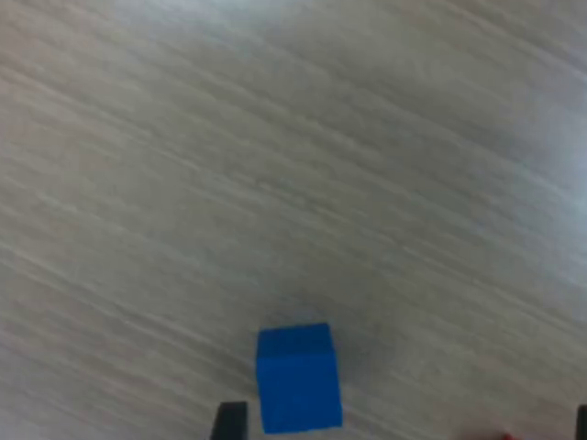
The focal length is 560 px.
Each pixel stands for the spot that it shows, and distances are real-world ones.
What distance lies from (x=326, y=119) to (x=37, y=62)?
0.095m

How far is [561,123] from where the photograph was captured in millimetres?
190

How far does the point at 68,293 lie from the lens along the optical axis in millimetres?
194

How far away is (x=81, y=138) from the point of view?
0.612ft

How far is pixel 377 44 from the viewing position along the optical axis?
0.185 meters

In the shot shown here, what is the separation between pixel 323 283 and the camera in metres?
0.196

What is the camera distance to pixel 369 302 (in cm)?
19.7

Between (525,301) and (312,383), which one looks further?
(525,301)

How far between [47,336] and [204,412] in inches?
2.40

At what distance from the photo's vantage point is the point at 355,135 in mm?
189

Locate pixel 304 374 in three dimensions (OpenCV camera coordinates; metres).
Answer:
(0.004, 0.047, 0.174)

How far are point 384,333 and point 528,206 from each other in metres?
0.066

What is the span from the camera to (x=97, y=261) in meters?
0.193

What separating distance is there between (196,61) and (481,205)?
10.7cm

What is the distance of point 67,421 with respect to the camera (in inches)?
7.90

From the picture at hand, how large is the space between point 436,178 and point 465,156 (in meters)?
0.012

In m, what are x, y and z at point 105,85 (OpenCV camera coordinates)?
(-0.061, -0.044, 0.184)

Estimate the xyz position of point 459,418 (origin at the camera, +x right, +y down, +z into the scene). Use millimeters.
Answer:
(60, 71, 205)

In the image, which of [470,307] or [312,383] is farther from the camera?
[470,307]
